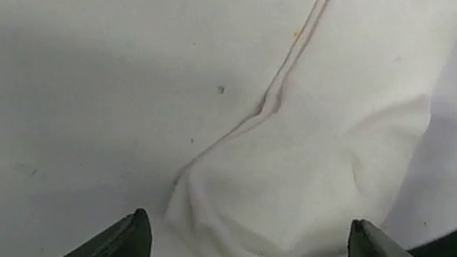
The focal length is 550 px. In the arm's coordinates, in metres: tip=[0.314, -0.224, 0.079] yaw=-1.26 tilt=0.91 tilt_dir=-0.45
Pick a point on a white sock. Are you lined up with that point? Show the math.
White sock: pixel (378, 77)
Spot straight below the gripper: (130, 173)
Offset right in the image ≈ 0.134 m
Offset up in the image ≈ 0.026 m
Image right, in the arm's axes = (cos(yaw), sin(yaw)) = (cos(-1.26), sin(-1.26)) = (0.306, -0.952)
Image up, in the arm's axes = (-sin(yaw), cos(yaw)) = (0.952, 0.306)
Move = offset right * image right + offset up * image up = 0.134 * (0.306, -0.952) + 0.026 * (0.952, 0.306) = (0.066, -0.120) m
New position = tip + move = (0.314, -0.224) + (0.066, -0.120) = (0.380, -0.344) m
Length of the move = sqrt(0.066^2 + (-0.120)^2) = 0.137 m
Lined up (within 0.02 m)? 0.137 >= 0.02, so no
